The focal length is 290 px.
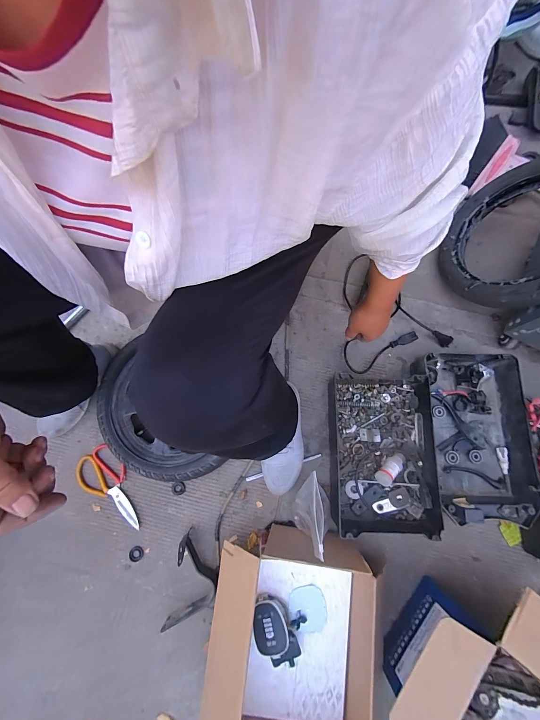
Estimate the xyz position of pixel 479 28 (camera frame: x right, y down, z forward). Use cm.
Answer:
(10.3, -16.4, 14.3)

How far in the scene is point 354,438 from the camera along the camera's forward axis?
26.92 inches

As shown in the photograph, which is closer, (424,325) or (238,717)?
(238,717)

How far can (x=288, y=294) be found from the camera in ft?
1.164

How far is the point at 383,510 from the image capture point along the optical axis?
0.636 m

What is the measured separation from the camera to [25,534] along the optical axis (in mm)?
659

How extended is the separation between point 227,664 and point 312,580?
0.683 feet

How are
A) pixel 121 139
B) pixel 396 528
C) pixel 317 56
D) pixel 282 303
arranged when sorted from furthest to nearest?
pixel 396 528, pixel 282 303, pixel 121 139, pixel 317 56

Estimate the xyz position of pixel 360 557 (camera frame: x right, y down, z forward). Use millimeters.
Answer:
(172, 375, 551)

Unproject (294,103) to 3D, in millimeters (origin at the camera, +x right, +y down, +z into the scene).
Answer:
(13, -129, 145)

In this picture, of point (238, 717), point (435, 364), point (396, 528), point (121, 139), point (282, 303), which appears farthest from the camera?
point (435, 364)

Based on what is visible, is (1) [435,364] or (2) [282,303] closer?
(2) [282,303]

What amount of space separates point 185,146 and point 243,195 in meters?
0.045

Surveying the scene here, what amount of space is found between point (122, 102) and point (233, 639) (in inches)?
28.26

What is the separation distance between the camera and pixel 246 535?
2.128ft

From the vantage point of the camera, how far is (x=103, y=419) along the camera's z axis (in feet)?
2.091

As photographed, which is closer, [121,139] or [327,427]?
[121,139]

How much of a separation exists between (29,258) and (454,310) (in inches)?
34.97

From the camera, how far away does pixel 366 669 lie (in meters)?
0.506

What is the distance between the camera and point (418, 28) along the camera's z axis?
131 mm

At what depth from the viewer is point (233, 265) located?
0.264 meters

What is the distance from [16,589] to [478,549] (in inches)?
40.54

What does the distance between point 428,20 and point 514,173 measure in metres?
0.793
